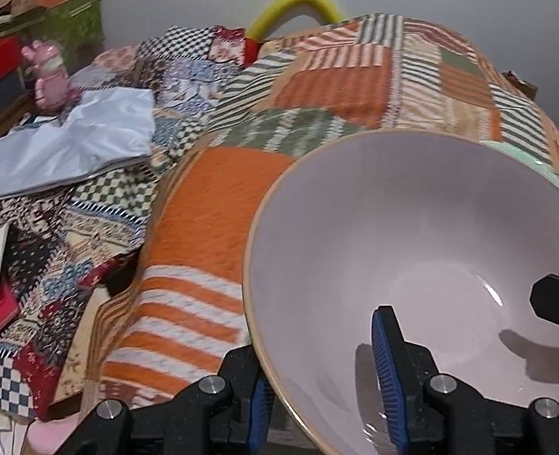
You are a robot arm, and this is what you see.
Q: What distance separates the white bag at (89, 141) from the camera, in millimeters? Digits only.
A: 575
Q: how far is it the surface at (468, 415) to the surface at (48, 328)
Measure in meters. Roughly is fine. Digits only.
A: 0.43
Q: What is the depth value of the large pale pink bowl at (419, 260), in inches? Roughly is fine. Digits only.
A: 6
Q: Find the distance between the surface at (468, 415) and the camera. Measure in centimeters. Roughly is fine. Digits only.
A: 6
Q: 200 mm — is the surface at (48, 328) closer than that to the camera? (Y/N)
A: N
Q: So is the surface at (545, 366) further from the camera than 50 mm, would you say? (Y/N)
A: Y
